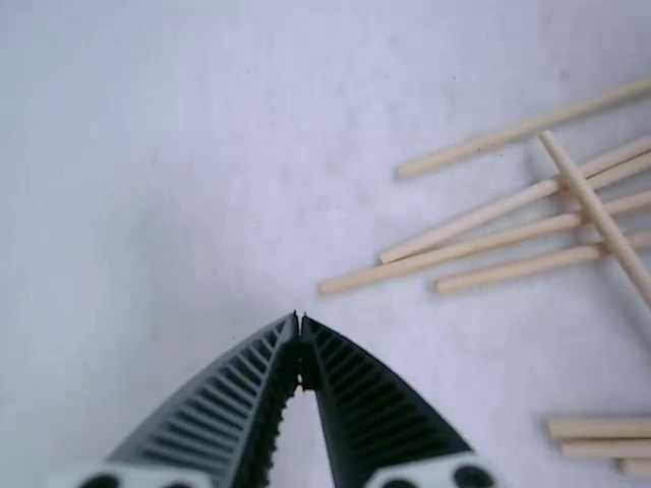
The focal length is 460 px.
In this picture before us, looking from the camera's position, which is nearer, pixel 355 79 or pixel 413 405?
pixel 413 405

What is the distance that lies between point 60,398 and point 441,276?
0.555ft

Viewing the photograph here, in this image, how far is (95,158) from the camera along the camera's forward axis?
0.741ft

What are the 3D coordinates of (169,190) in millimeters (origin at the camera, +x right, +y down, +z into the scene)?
(-71, -25, 209)

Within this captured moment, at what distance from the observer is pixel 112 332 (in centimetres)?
19.9

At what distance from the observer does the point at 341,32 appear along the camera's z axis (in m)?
0.202

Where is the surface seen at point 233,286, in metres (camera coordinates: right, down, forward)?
(-0.038, 0.017, 0.189)

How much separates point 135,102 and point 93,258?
0.079 m

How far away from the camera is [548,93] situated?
17.0cm

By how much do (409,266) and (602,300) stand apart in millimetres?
62

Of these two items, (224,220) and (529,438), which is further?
(224,220)

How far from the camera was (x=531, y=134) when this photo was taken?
0.556 ft

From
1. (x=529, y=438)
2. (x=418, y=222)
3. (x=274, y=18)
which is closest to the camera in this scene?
(x=529, y=438)

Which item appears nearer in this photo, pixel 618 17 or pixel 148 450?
pixel 148 450

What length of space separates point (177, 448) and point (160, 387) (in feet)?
0.374

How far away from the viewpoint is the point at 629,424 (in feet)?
0.458

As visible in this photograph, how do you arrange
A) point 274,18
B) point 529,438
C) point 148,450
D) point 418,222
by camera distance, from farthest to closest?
point 274,18
point 418,222
point 529,438
point 148,450

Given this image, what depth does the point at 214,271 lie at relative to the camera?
0.632 ft

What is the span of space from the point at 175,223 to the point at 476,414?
14.3cm

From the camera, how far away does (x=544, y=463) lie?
0.143m

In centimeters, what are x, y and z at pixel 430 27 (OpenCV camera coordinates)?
(4.3, -9.0, 19.0)

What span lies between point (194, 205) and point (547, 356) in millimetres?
150

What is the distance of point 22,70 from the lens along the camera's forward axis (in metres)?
0.257
